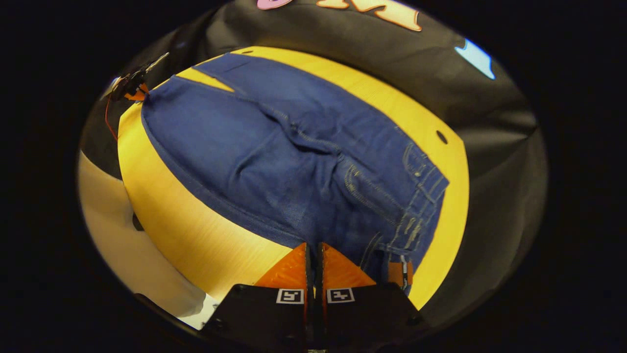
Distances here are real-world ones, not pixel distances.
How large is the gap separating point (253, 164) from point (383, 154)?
0.21 metres

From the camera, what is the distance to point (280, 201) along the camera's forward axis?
7.35 inches

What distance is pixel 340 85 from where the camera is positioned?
344 millimetres

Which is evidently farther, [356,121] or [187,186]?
[356,121]

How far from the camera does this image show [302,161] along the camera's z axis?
0.707 feet

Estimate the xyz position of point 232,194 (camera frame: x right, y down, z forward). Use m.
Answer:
(-0.105, 0.020, 0.182)

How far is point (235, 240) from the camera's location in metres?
0.16

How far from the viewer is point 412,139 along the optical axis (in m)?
0.30

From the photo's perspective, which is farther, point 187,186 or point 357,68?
point 357,68

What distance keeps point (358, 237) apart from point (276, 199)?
0.381 ft

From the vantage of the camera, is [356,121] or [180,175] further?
[356,121]

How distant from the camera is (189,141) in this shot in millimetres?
199

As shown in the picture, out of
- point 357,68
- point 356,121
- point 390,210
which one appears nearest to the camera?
point 390,210

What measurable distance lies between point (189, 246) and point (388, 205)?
29.1 cm

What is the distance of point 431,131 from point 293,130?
1.305 feet

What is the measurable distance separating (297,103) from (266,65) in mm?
244

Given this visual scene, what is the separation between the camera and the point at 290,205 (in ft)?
0.61

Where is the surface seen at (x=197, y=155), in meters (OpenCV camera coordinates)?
(-0.183, -0.045, 0.193)

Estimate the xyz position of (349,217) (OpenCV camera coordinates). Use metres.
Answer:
(0.047, 0.054, 0.195)

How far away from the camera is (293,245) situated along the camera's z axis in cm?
16.9

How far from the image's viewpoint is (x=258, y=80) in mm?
282

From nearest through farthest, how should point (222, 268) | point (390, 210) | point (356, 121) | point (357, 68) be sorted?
point (222, 268)
point (390, 210)
point (356, 121)
point (357, 68)

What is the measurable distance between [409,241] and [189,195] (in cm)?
33.0
